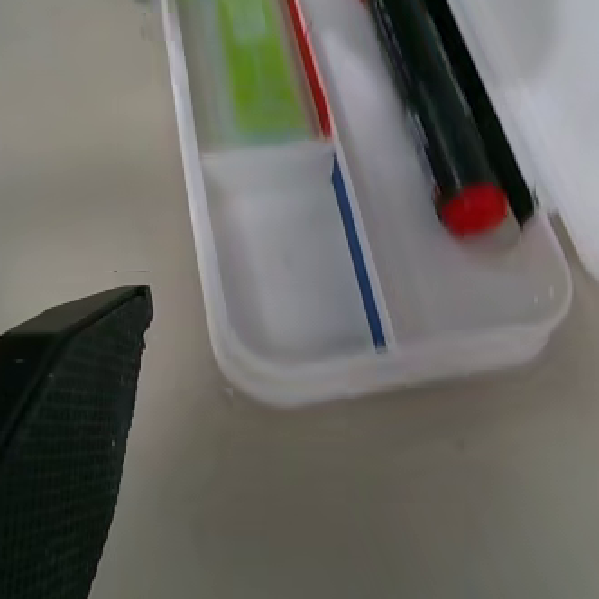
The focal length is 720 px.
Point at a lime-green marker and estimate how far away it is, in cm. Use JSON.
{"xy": [258, 82], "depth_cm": 19.7}
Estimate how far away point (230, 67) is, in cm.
20.0
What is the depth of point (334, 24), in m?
0.241
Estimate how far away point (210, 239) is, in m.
0.182
